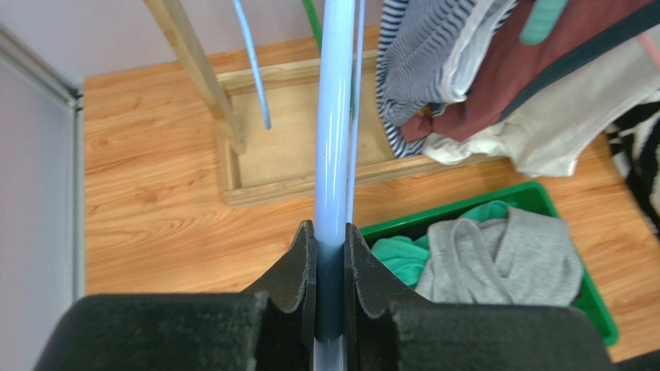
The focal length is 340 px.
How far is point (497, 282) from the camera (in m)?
0.395
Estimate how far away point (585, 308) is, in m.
0.482
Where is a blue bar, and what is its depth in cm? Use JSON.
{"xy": [342, 30], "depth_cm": 11.4}
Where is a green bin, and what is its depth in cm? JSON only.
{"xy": [526, 196], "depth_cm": 53.6}
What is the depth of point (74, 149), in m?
0.605
